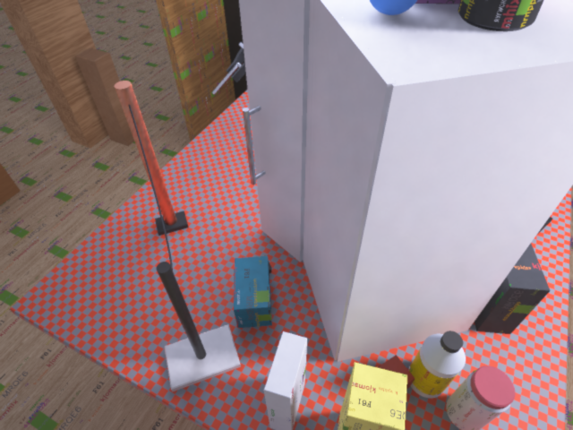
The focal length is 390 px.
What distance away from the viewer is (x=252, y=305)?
2.391 feet

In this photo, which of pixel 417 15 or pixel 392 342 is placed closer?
pixel 417 15

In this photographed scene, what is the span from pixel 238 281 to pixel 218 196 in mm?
333

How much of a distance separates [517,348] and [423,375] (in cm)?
23.7

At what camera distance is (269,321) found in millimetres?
767

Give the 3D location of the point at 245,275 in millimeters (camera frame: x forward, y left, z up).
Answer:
(775, 81, -120)

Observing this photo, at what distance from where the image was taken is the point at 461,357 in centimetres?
60.4

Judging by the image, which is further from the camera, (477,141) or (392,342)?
(392,342)

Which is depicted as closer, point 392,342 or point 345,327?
point 345,327

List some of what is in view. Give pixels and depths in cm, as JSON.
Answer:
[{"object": "box", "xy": [252, 292], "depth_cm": 74.8}, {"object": "jar", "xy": [481, 399], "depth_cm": 56.0}, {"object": "bottle", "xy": [437, 364], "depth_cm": 60.3}]

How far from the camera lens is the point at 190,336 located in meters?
0.650

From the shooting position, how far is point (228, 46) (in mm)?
2002

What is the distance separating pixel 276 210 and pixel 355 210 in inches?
15.53

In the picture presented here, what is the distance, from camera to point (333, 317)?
675 millimetres

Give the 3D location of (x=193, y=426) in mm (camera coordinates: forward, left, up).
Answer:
(1299, 309, -707)

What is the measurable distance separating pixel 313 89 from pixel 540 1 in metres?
0.266

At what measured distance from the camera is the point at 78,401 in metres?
1.359

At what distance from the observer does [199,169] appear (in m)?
1.106
